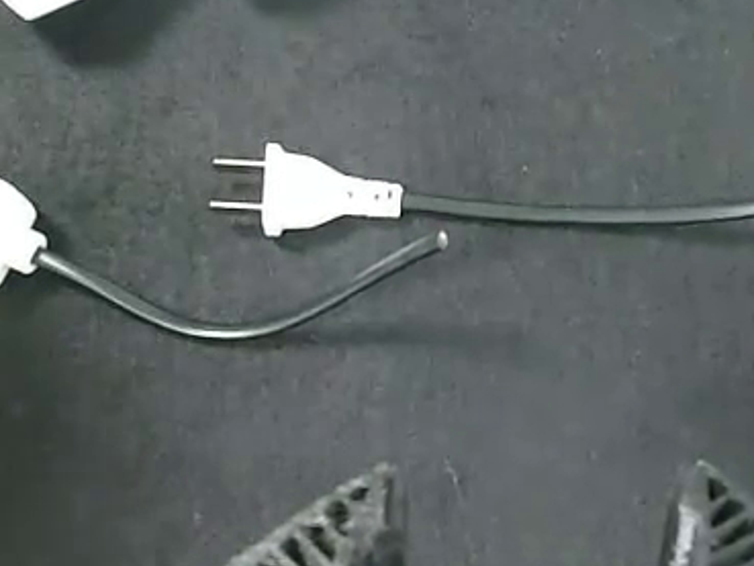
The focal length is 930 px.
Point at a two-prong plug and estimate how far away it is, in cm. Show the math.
Location: (307, 197)
Endpoints: (293, 230), (316, 160)
Span in pixels = sqrt((316 - 293)^2 + (230 - 160)^2) = 74 px
Physical span: about 2.0 cm
Depth = focal length * physical span / span in pixels = 930 * 2.0 / 74 = 25.1 cm
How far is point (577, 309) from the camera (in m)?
0.26
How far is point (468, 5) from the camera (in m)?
0.28
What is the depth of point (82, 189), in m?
0.26
